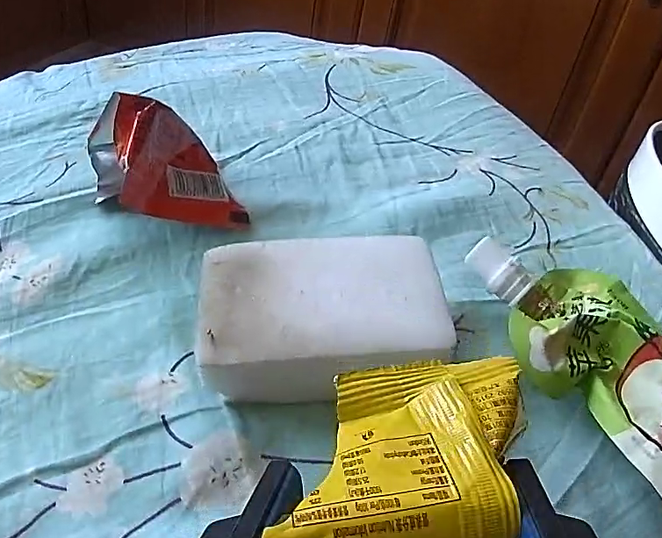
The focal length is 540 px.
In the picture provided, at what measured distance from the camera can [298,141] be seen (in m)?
0.290

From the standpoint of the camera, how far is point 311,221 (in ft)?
0.803

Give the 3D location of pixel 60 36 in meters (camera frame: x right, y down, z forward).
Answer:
(-0.772, -0.671, 1.295)

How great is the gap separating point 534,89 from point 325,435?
0.711 m

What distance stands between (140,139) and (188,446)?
4.55 inches

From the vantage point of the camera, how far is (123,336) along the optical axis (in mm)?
190

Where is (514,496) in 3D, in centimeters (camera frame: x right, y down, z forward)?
(3.4, 4.3, 9.2)

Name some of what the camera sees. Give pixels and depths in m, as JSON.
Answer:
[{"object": "red wrapper", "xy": [162, 164], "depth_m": 0.215}, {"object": "yellow snack wrapper", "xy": [420, 489], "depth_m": 0.094}, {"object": "white foam block", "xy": [324, 312], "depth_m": 0.166}]

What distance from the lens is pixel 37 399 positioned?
16.7cm

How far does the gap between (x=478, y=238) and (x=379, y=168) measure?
6.6 centimetres

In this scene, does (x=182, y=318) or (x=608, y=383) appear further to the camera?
(x=182, y=318)

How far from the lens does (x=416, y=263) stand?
184 mm

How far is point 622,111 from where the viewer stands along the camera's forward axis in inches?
25.84

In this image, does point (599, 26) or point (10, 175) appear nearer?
point (10, 175)

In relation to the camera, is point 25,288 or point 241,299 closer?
point 241,299

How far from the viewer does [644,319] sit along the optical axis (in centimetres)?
17.8

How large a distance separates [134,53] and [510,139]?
38.0 centimetres

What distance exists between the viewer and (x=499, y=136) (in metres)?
0.310
